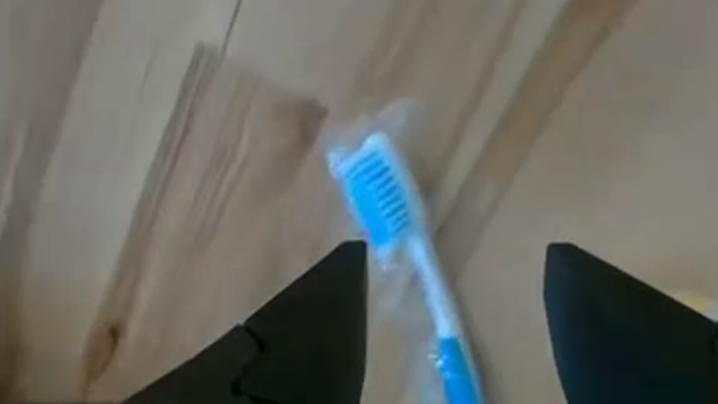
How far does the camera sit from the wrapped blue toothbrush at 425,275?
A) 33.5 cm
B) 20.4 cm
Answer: B) 20.4 cm
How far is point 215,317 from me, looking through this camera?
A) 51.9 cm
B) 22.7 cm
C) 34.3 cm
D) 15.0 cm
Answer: B) 22.7 cm
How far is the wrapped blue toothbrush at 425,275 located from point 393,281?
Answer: 1.1 cm.
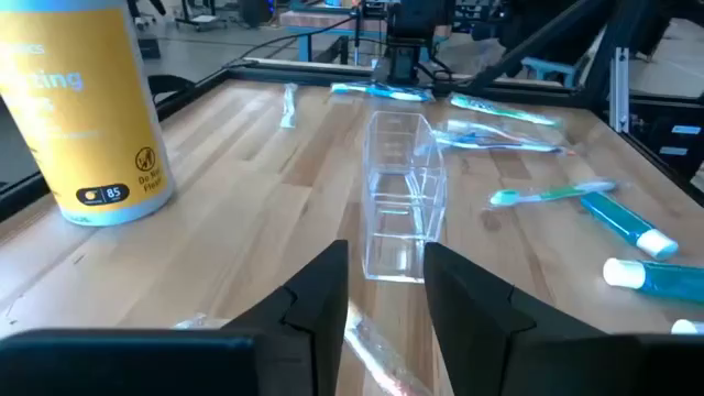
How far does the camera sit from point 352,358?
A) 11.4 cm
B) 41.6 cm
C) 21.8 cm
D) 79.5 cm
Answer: C) 21.8 cm
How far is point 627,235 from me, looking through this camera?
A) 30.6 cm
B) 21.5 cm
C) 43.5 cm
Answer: A) 30.6 cm
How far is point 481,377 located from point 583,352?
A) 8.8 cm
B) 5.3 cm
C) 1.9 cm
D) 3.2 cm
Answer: D) 3.2 cm
